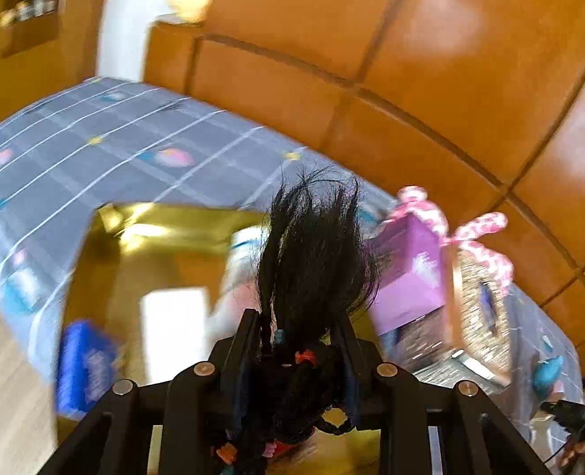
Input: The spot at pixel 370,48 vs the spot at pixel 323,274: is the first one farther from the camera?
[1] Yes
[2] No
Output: 1
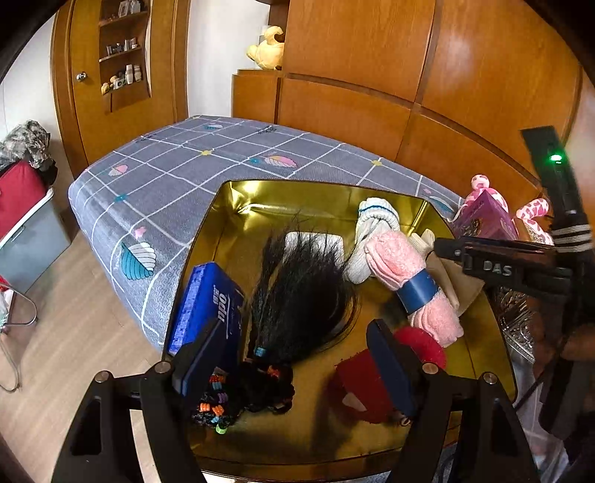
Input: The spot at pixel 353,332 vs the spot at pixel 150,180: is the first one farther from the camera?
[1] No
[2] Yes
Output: 1
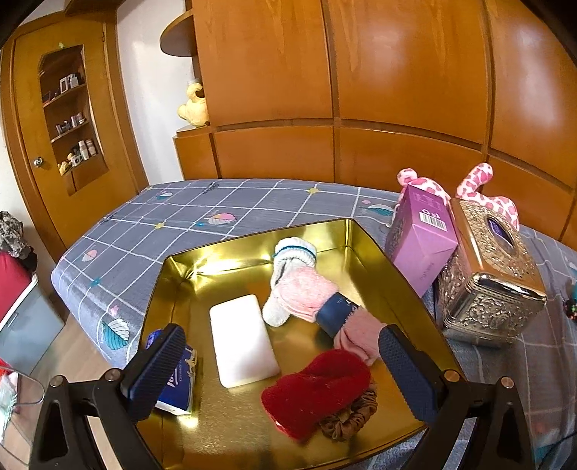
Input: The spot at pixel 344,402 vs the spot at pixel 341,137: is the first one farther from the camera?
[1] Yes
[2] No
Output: 2
